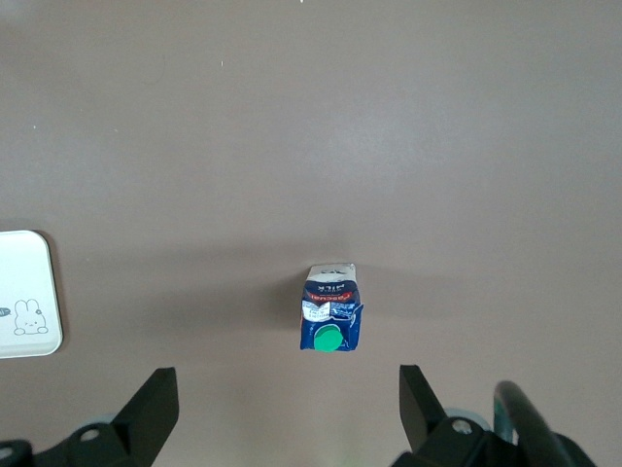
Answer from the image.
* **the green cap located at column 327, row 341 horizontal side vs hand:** Right.
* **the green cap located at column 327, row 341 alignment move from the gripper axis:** Right 3.0 cm, down 10.0 cm.
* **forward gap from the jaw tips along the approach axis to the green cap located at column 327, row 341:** 27.7 cm.
